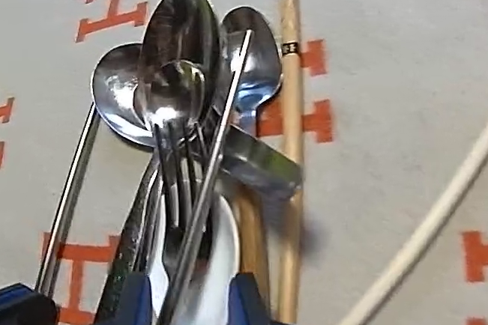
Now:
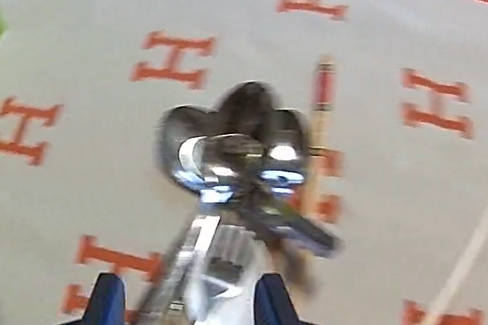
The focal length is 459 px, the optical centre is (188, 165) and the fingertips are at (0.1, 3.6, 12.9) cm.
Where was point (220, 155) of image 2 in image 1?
[165, 92]
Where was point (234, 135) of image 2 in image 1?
[167, 63]
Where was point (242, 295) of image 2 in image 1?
[212, 273]
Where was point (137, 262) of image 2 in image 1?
[96, 252]
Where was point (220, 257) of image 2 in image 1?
[181, 227]
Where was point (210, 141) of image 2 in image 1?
[150, 81]
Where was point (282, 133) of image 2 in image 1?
[230, 41]
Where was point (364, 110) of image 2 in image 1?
out of view
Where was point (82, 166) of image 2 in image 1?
[37, 154]
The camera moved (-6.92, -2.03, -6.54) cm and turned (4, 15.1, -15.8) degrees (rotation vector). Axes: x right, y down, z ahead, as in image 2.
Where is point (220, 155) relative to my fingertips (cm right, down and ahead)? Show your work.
Same point in image 1: (165, 92)
Lens distortion: small
With the camera's turn undone = (165, 92) rotated by (-4, -15.1, 15.8) degrees = (59, 101)
Disparity in x = 59 - 220 = -161 px
Pixels from centre = 59 - 188 = -129 px
Depth = (focal length * move right - pixels from centre * move ahead) / disparity = (459 * (-6.92) - (-129) * (-6.54)) / (-161) = (-3176.28 - 843.66) / (-161) = -4019.94 / (-161) = 25.0 cm
Right of the camera = (x - centre x) * depth / focal length = (220 - 188) * 25.0 / 459 = 1.7 cm
Down from the camera = (y - centre y) * depth / focal length = (155 - 165) * 25.0 / 459 = -0.5 cm
From the fingertips = (right, down, depth) - fingertips = (1.7, -0.5, 25.0) - (0.1, 3.6, 12.9) = (1.6, -4.1, 12.1) cm
Between the fingers? no
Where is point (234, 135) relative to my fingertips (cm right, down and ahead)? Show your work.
Same point in image 1: (167, 63)
Lens distortion: small
With the camera's turn undone = (167, 63) rotated by (-4, -15.1, 15.8) degrees = (70, 74)
Disparity in x = 70 - 234 = -164 px
Pixels from centre = 70 - 188 = -118 px
Depth = (focal length * move right - pixels from centre * move ahead) / disparity = (459 * (-6.92) - (-118) * (-6.54)) / (-164) = (-3176.28 - 771.72) / (-164) = -3948 / (-164) = 24.1 cm
Right of the camera = (x - centre x) * depth / focal length = (234 - 188) * 24.1 / 459 = 2.4 cm
Down from the camera = (y - centre y) * depth / focal length = (135 - 165) * 24.1 / 459 = -1.6 cm
From the fingertips = (right, down, depth) - fingertips = (2.4, -1.6, 24.1) - (0.1, 3.6, 12.9) = (2.3, -5.2, 11.2) cm
Between the fingers? no
